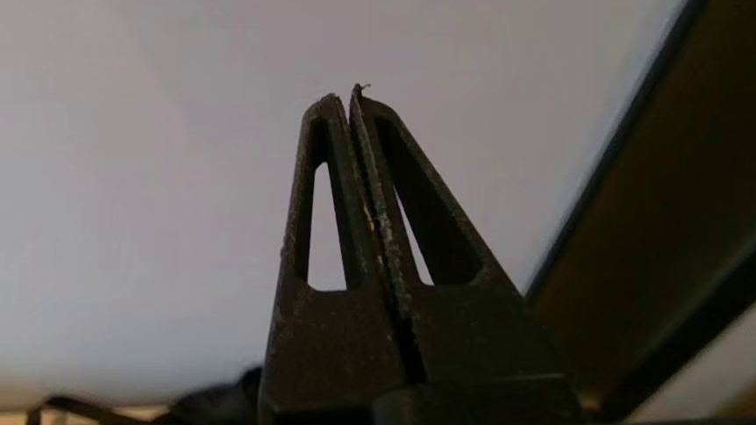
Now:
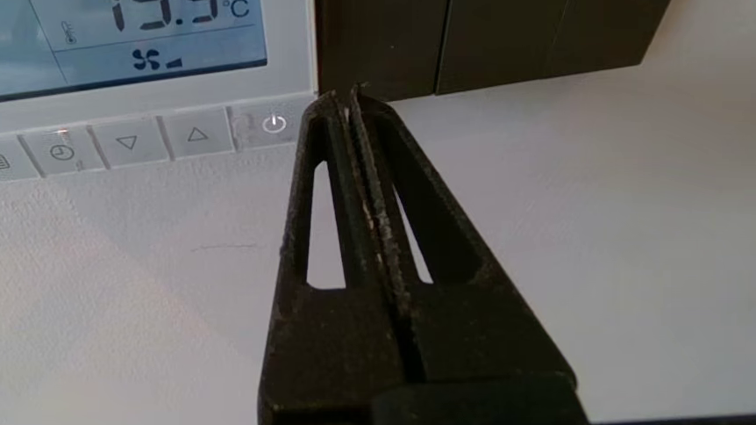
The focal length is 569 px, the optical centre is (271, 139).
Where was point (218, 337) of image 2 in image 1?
[150, 64]
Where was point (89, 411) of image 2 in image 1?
[74, 117]
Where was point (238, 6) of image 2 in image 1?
out of view
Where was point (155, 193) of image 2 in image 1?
out of view
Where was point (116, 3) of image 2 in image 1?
out of view
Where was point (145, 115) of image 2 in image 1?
out of view
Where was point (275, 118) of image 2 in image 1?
out of view
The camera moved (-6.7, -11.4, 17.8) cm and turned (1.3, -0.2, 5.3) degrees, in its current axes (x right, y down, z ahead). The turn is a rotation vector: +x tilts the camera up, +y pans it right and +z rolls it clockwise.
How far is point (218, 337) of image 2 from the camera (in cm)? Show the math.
In image 1: (150, 64)
Lens distortion: small
With the camera's turn undone = (150, 64) rotated by (-1.3, 0.2, -5.3) degrees = (147, 88)
Disparity in y = 88 - 337 = -249 px
Pixels from centre = 88 - 139 = -51 px
Depth = (focal length * move down - pixels from centre * move ahead) / disparity = (569 * (-11.4) - (-51) * 17.8) / (-249) = (-6486.6 - (-907.8)) / (-249) = -5578.8 / (-249) = 22.4 cm
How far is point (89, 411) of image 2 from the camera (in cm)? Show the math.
In image 1: (74, 117)
Lens distortion: small
With the camera's turn undone = (74, 117) rotated by (-1.3, 0.2, -5.3) degrees = (76, 148)
Disparity in y = 148 - 411 = -263 px
Pixels from centre = 148 - 139 = 9 px
Depth = (focal length * move down - pixels from centre * move ahead) / disparity = (569 * (-11.4) - 9 * 17.8) / (-263) = (-6486.6 - 160.2) / (-263) = -6646.8 / (-263) = 25.3 cm
